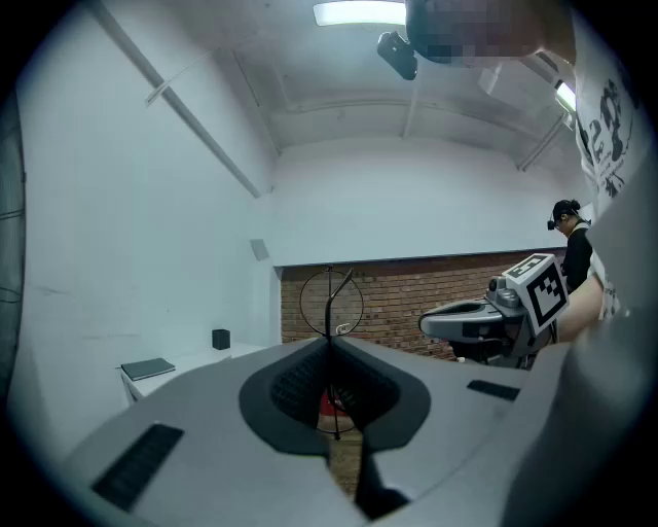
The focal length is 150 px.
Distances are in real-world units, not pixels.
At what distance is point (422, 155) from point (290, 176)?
1.812m

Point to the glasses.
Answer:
(329, 299)

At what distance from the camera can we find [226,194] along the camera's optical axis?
1.127 meters

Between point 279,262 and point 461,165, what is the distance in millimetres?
2791

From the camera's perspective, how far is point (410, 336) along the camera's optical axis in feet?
4.844

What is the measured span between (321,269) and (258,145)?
1.619 m

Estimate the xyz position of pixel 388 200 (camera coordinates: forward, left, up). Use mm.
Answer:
(1617, -664, 718)

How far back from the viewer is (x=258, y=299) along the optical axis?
59.01 inches

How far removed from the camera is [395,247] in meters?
1.514

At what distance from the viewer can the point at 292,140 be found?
1905mm

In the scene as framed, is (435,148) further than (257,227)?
Yes

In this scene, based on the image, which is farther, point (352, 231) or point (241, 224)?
point (352, 231)

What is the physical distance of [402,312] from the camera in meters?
1.541

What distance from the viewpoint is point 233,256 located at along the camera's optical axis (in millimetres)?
1232

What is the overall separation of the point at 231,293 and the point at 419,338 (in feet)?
6.251

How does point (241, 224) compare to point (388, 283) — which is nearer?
point (241, 224)

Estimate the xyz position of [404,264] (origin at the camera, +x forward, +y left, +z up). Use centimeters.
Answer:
(163.3, -84.0, 0.1)

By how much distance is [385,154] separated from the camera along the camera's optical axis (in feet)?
5.755
